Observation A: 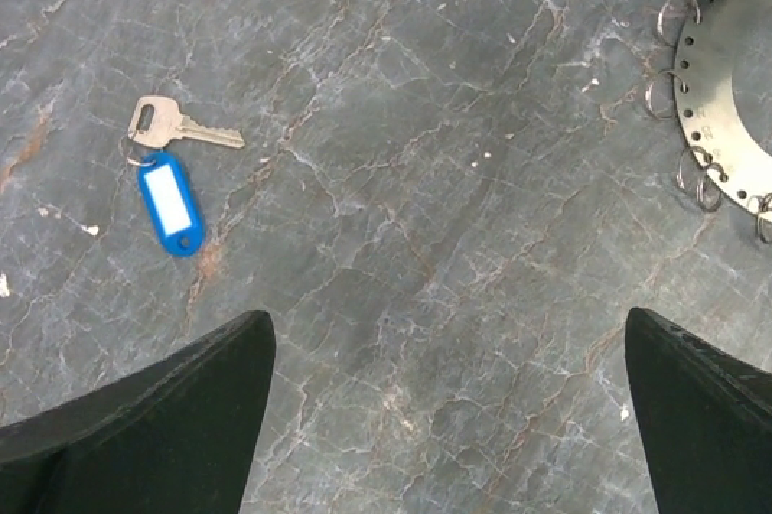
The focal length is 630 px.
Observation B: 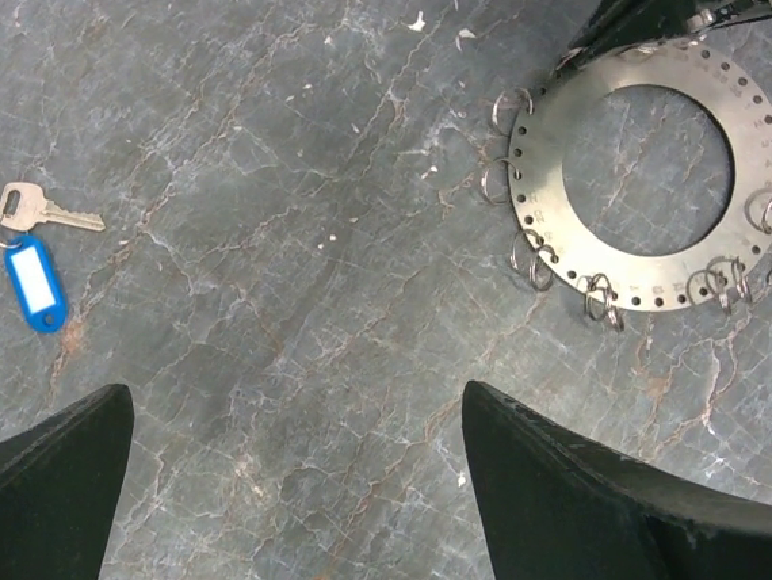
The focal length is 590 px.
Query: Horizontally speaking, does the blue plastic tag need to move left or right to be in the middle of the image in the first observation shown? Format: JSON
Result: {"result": "right"}
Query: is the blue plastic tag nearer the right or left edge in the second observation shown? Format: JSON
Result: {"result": "left"}
